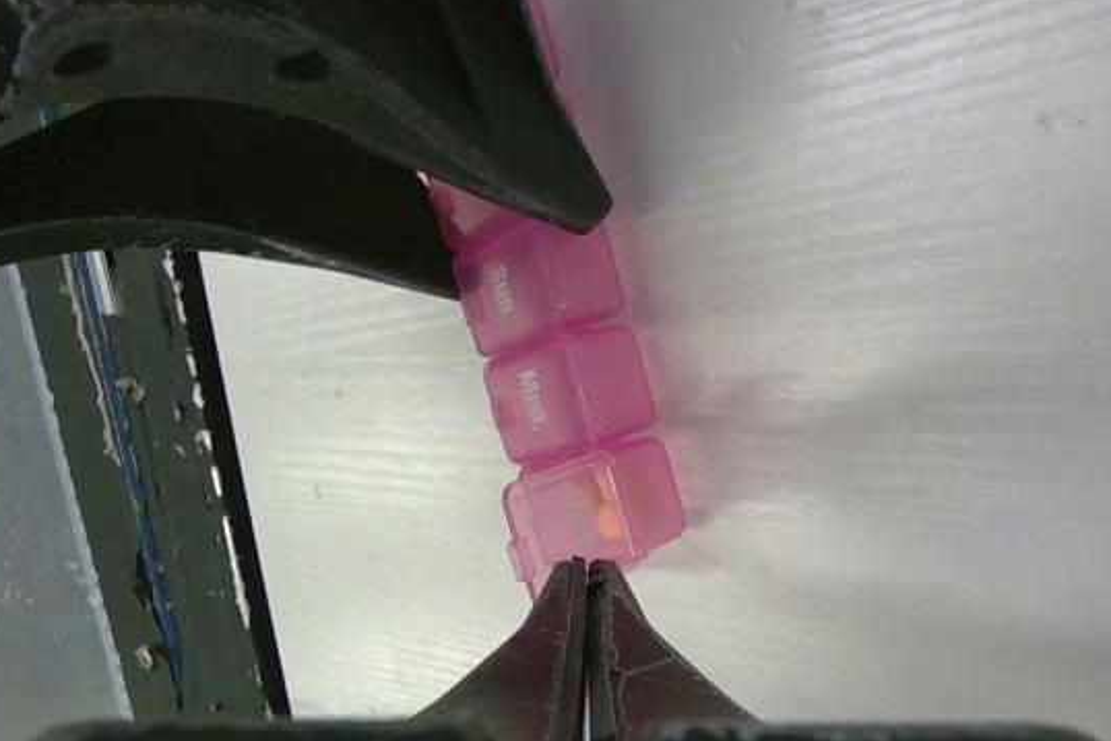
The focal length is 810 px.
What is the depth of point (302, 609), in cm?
30.9
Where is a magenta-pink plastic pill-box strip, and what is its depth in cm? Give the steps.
Location: (591, 494)
Edge pixels: (487, 387), (639, 354)
Apparent span = sqrt((639 - 487)^2 + (387 - 354)^2) = 156 px
Actual span: about 3.8 cm
Depth = focal length * actual span / apparent span = 810 * 3.8 / 156 = 19.7 cm
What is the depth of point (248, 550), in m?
0.319
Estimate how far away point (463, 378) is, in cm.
23.8
